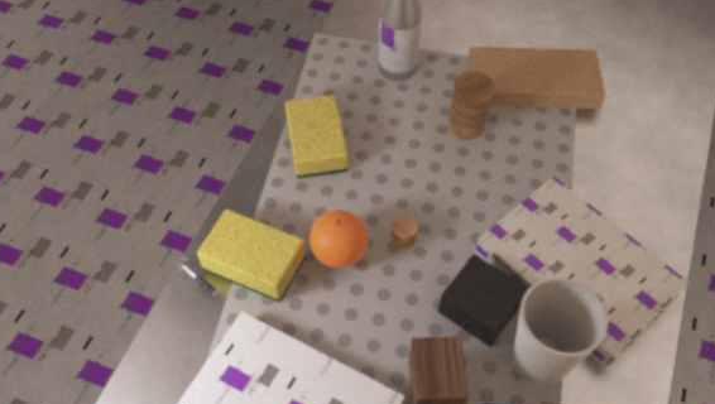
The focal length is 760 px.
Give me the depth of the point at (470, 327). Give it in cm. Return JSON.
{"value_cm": 74.0}

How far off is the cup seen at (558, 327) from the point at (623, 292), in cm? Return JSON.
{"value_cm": 8.0}

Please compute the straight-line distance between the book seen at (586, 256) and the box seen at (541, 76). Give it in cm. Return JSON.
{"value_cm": 25.3}

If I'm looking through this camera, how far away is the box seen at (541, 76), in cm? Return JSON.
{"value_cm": 91.2}

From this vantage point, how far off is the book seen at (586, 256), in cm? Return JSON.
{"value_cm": 76.8}

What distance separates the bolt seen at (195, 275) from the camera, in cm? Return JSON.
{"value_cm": 77.6}

